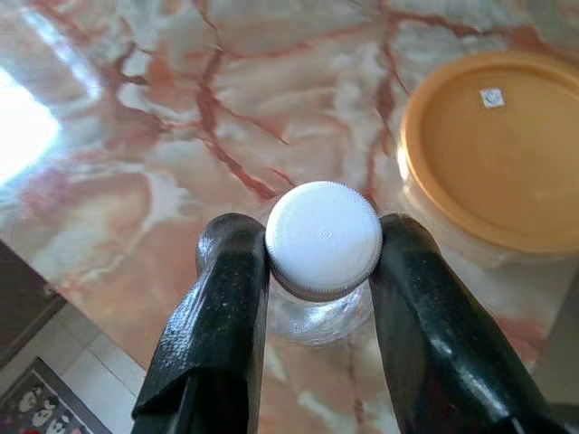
Query: How wide do my fingers need to spread to hold the white cap? Answer in a sentence.
Result: I'd say 2.7 cm.
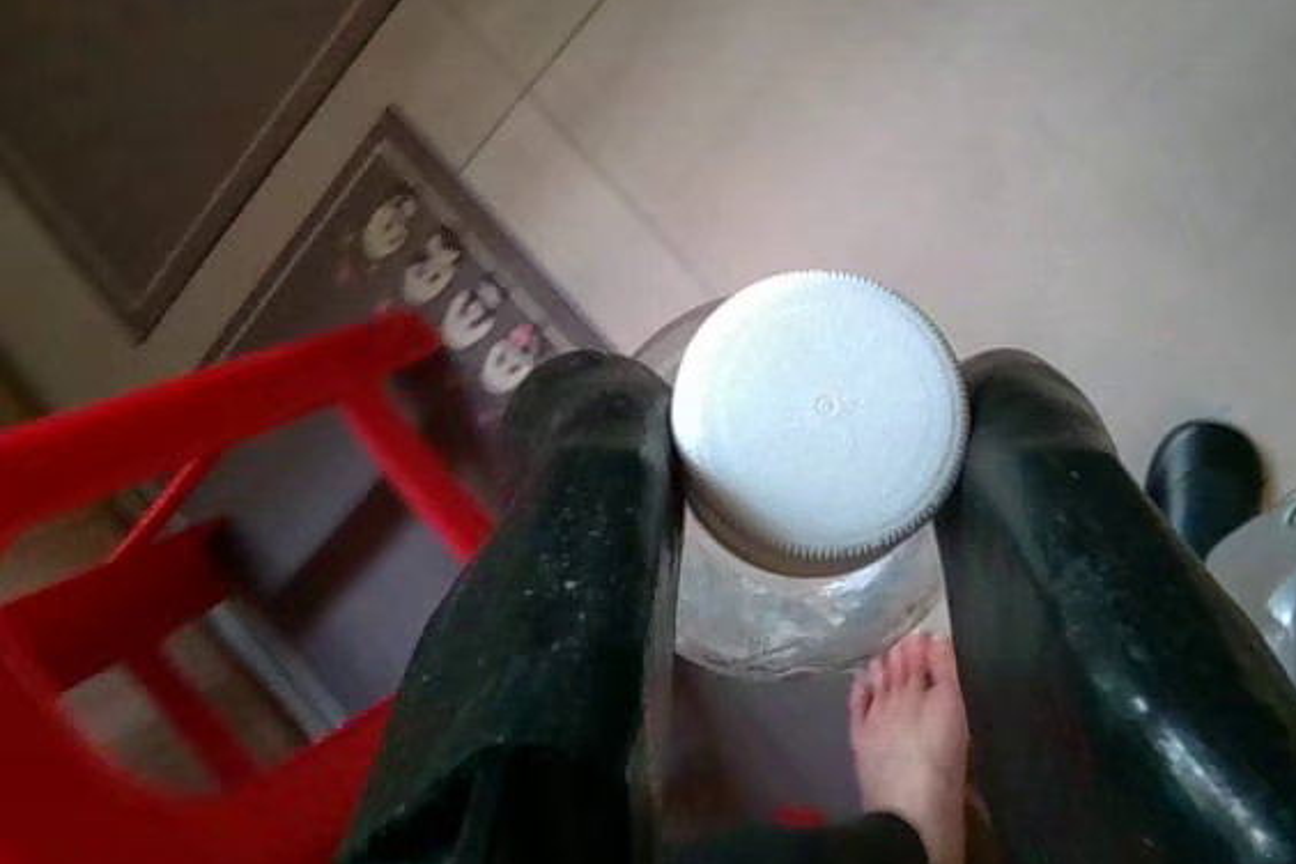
Query: How wide do my fingers need to spread to hold the white ribbed cap? Answer in a sentence.
Result: I'd say 2.6 cm.
